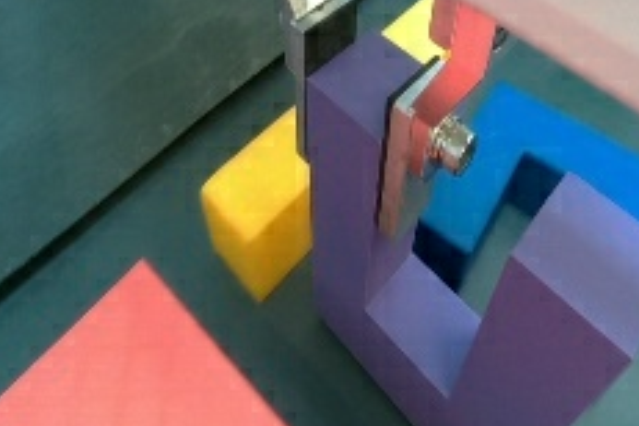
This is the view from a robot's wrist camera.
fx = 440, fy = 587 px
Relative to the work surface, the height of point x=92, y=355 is 5.5 centimeters.
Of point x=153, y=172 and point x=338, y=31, point x=153, y=172 is lower.
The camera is 18.5 centimeters above the work surface.
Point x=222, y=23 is 3.1 centimeters above the work surface.
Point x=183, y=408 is 5.5 centimeters above the work surface.
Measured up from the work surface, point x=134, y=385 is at 5.5 centimeters.
